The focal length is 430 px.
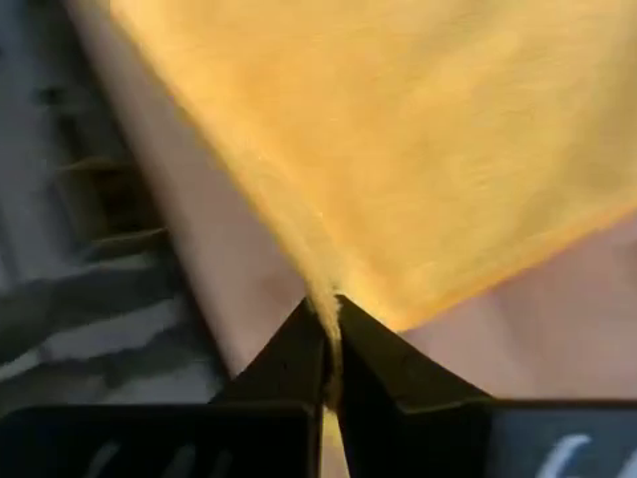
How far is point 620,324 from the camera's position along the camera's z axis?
0.164 meters

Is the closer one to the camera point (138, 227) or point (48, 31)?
point (138, 227)

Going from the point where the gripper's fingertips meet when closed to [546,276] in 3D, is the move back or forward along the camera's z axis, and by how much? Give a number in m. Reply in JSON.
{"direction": "forward", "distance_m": 0.062}

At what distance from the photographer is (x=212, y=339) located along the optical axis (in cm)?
23.5

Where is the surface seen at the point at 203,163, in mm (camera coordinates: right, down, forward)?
(-61, -40, 226)

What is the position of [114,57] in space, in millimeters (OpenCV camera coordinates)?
(-118, -105, 241)

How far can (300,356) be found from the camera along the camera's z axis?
0.072m

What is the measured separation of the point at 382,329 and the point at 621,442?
50 millimetres

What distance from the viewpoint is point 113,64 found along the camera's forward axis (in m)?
0.242

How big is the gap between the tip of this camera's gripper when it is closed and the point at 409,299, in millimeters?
83

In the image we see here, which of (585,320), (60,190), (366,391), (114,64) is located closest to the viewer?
(366,391)

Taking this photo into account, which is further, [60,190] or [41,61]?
[41,61]

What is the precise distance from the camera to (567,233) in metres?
0.168

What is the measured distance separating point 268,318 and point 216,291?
0.110ft

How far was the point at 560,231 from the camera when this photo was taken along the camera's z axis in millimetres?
168

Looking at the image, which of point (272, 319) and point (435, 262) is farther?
point (272, 319)

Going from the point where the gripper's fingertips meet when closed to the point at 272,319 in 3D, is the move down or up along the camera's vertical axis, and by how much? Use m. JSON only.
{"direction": "down", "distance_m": 0.022}

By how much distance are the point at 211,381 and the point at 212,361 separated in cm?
1.2

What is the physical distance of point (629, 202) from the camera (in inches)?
6.29

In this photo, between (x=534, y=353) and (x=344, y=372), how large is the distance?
12.2 cm

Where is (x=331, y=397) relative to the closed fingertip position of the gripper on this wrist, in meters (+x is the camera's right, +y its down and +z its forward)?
(0.000, 0.015, -0.016)

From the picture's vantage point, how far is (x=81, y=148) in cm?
22.2

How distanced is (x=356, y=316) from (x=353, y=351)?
0.047 feet

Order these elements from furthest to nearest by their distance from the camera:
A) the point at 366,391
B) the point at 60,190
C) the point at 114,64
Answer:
the point at 114,64 → the point at 60,190 → the point at 366,391

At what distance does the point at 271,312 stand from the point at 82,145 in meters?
0.136

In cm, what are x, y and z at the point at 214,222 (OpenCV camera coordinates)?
(-5.6, -0.9, 22.7)

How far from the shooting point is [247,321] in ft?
0.740
